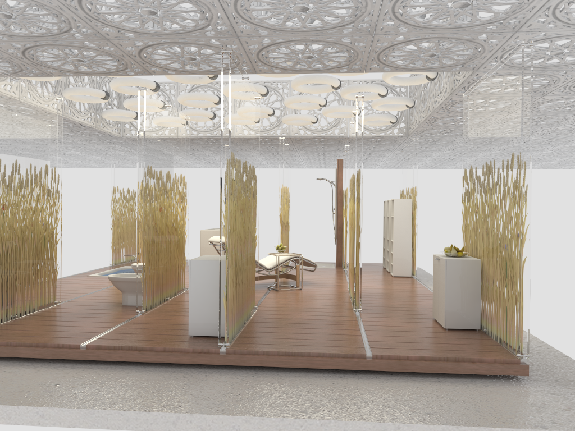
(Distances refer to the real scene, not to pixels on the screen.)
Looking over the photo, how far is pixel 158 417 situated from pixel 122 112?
7.29 meters

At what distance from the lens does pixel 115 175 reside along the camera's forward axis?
1077 cm

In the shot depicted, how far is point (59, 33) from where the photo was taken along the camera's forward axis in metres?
4.52

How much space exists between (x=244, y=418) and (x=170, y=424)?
1.64 ft

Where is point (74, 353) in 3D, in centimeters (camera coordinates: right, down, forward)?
(-186, 121, 435)

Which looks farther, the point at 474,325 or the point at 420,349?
the point at 474,325

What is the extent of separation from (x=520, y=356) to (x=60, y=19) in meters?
4.74

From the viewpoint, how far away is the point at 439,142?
11.2 m

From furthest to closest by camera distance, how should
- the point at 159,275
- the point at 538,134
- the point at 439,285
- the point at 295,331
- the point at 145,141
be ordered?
the point at 538,134
the point at 159,275
the point at 145,141
the point at 439,285
the point at 295,331

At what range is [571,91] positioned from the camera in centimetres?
645

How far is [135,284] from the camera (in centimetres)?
620

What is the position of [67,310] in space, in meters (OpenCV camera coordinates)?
(-2.61, 1.12, 5.92)

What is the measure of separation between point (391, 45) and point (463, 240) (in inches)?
95.1

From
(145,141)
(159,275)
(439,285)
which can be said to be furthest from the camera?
(159,275)

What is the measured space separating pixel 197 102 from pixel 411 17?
520 centimetres

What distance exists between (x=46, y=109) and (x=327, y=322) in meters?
4.12

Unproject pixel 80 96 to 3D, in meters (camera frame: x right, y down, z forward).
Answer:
(-3.43, -1.98, 8.26)

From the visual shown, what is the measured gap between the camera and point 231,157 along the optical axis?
4.33m

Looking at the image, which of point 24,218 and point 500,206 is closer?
point 500,206

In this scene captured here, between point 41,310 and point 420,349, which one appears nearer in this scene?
point 420,349

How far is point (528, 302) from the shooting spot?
13.3 ft

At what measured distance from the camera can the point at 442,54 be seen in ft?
16.4

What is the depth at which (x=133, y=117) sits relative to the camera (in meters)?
9.62
